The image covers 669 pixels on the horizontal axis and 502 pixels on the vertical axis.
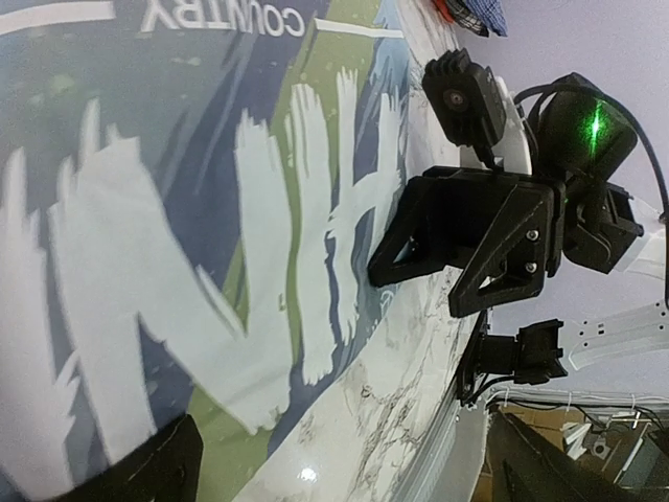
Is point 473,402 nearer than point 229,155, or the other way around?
point 229,155

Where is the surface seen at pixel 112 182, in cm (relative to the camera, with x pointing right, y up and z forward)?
(-5.2, 1.7, 6.7)

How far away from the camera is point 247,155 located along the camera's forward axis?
0.339ft

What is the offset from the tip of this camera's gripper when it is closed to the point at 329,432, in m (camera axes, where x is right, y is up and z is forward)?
(-0.007, -0.042, 0.084)

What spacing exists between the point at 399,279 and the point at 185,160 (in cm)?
15.3

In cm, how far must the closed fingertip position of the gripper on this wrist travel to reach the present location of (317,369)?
6.7

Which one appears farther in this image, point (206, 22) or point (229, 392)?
point (229, 392)

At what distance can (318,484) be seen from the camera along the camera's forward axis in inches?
6.58

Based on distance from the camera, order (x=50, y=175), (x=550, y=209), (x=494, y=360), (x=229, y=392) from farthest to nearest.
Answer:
(x=494, y=360)
(x=550, y=209)
(x=229, y=392)
(x=50, y=175)

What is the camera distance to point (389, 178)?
20.3cm

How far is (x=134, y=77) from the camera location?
0.067 meters

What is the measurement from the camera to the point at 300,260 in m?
0.135

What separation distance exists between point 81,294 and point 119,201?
2.3 cm

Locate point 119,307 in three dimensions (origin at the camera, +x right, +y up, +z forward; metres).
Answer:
(-0.052, -0.012, 0.072)

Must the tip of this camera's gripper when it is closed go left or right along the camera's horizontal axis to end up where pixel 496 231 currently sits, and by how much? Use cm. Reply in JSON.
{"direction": "right", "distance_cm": 7.5}

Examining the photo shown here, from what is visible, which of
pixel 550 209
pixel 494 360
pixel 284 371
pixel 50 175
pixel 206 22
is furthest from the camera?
pixel 494 360

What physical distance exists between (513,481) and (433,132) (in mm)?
327

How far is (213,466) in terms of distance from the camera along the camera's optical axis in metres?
0.105

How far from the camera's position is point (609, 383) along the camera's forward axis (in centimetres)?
59.7

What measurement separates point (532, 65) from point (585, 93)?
458 millimetres

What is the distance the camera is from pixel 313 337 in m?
0.151

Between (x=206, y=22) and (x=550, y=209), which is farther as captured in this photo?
(x=550, y=209)

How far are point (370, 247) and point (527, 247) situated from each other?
8.8 centimetres

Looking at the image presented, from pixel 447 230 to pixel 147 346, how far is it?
196 millimetres

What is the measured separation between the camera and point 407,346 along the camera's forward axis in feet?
0.883

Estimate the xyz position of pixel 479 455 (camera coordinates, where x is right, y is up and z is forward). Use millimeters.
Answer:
(315, -450, 678)

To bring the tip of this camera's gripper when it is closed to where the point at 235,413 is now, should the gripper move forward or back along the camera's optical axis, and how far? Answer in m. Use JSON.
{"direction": "forward", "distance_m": 0.019}
